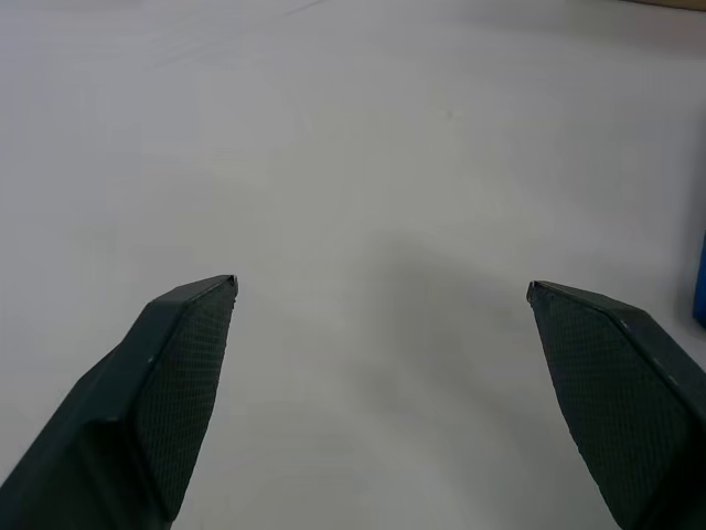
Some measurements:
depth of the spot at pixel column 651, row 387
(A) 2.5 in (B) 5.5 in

A

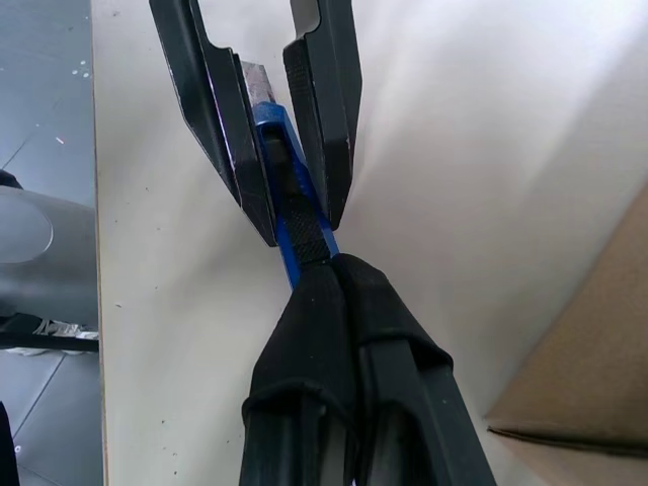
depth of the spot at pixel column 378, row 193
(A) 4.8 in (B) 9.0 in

A

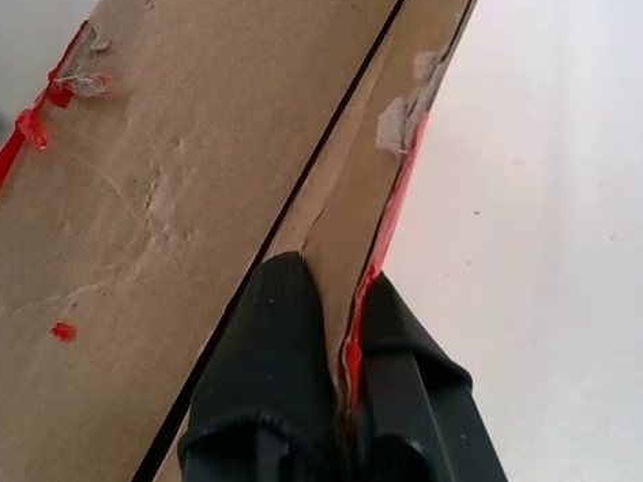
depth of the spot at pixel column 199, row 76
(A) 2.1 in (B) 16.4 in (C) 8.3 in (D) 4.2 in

D

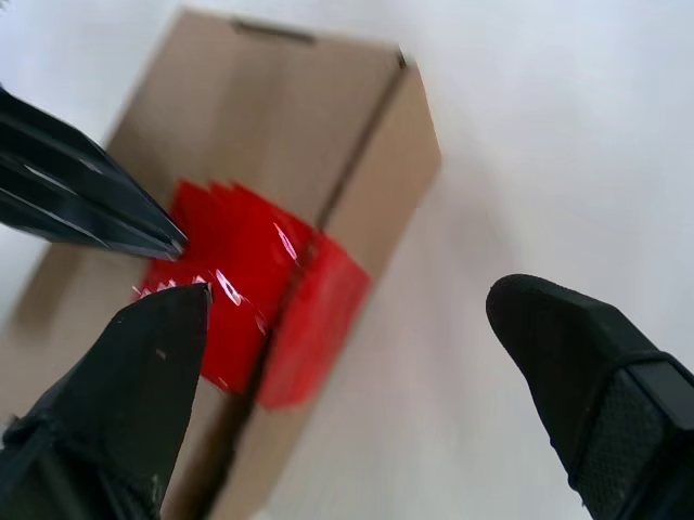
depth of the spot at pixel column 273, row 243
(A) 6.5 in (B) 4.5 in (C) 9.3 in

B

